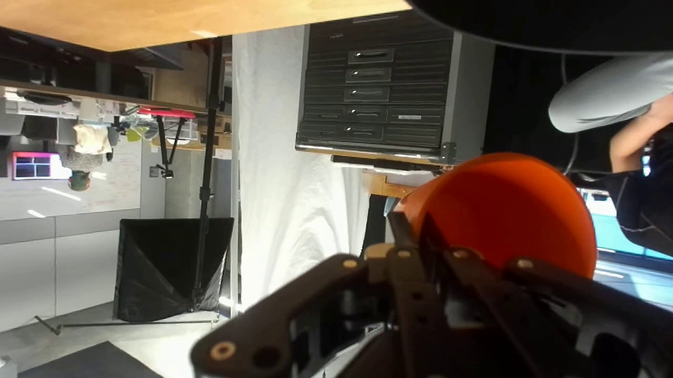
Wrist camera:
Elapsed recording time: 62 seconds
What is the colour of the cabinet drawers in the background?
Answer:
Black or dark grey
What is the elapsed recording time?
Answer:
The elapsed recording time is 62 seconds.
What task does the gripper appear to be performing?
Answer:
Holding or moving a cup
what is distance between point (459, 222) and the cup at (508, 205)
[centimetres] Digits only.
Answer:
3
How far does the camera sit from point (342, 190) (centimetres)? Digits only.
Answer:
270
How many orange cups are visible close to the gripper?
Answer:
There is one orange cup close to the gripper.
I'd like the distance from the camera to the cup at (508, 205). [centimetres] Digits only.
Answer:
21
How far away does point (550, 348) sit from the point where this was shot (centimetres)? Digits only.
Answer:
8
